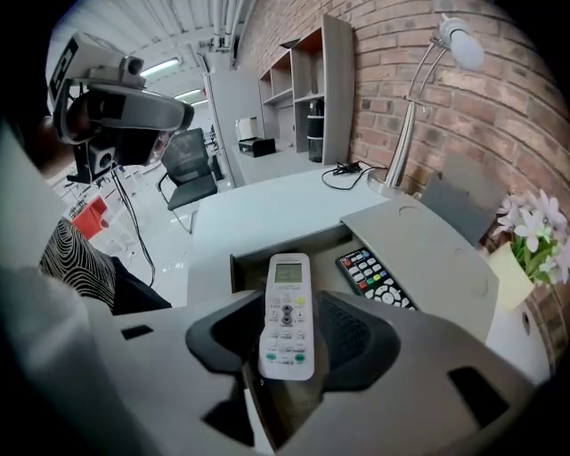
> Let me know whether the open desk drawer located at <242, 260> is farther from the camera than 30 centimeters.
No
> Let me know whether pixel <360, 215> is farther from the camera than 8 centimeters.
Yes
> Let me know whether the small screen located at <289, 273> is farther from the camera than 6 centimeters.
Yes
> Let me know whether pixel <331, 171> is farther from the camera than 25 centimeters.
Yes
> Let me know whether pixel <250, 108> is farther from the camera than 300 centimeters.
No
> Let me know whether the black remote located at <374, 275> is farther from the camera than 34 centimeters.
No
